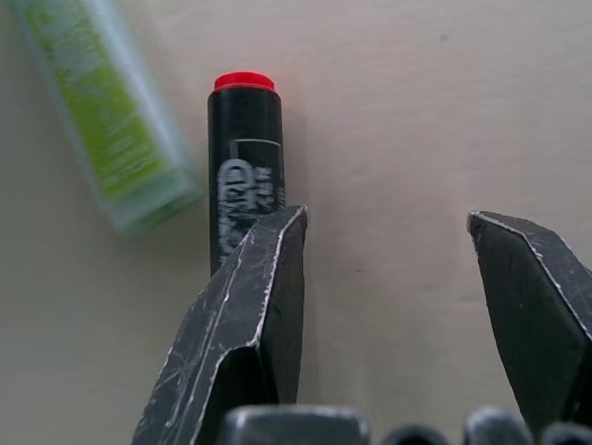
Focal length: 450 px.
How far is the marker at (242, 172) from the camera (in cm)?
10.8
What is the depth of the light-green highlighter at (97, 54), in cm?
11.7
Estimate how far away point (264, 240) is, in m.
0.075
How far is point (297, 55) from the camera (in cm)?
13.3
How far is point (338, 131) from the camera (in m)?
0.129
